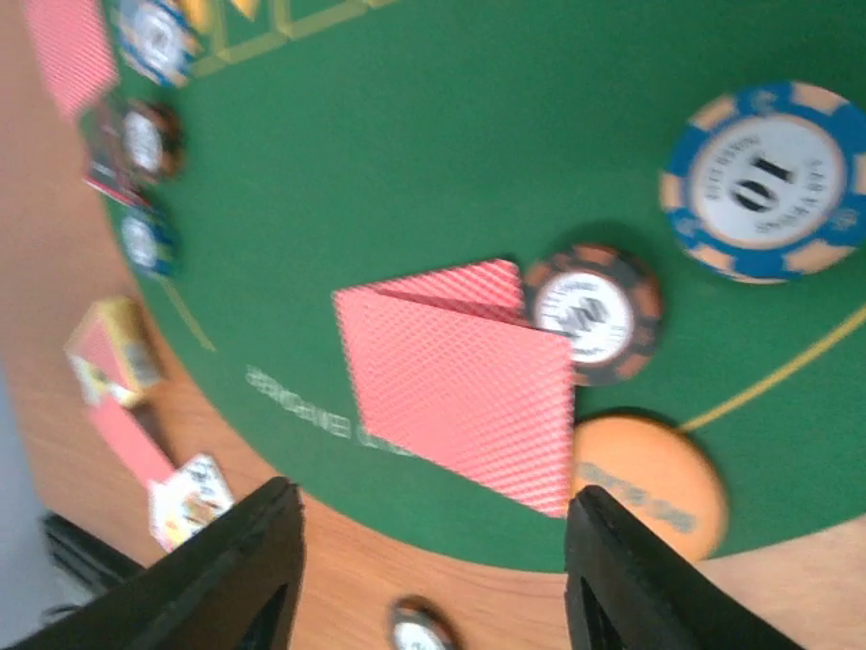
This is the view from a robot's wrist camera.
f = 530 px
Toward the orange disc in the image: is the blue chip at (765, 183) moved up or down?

down

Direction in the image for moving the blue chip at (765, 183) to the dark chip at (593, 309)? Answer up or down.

down

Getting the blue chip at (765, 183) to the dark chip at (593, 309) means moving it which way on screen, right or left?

left

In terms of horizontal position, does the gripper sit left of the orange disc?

yes

